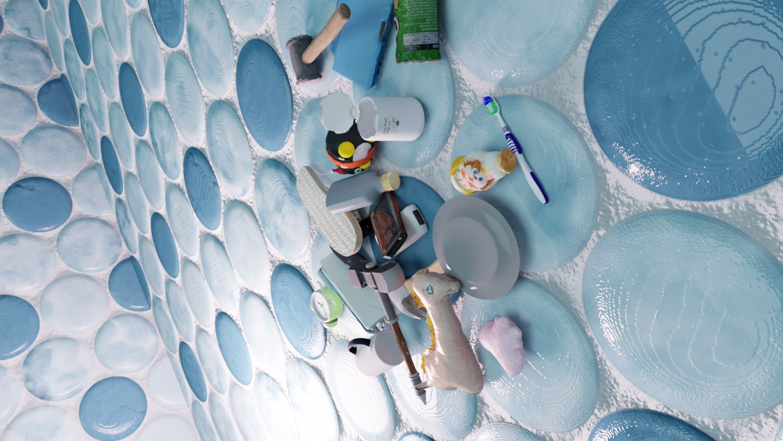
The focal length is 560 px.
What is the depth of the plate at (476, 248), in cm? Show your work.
Edge pixels: (476, 197), (476, 298)
Real size parallel to the image plane: about 16.4 cm
Size in pixels = 298 - 197 = 101 px
Distance = focal length * real size / size in pixels = 560 * 16.4 / 101 = 90.9 cm
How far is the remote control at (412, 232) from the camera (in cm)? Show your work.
Edge pixels: (383, 257), (426, 223)
Real size parallel to the image plane: about 10.7 cm
Size in pixels = sqrt((426 - 383)^2 + (257 - 223)^2) = 55 px
Distance = focal length * real size / size in pixels = 560 * 10.7 / 55 = 108.9 cm
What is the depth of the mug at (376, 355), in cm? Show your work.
Edge pixels: (355, 363), (398, 345)
Real size parallel to the image plane: about 9.9 cm
Size in pixels = sqrt((398 - 355)^2 + (363 - 345)^2) = 47 px
Distance = focal length * real size / size in pixels = 560 * 9.9 / 47 = 118.0 cm
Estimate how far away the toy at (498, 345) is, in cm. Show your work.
Edge pixels: (481, 327), (522, 371)
Real size parallel to the image plane: about 10.0 cm
Size in pixels = sqrt((522 - 481)^2 + (371 - 327)^2) = 60 px
Distance = focal length * real size / size in pixels = 560 * 10.0 / 60 = 93.3 cm
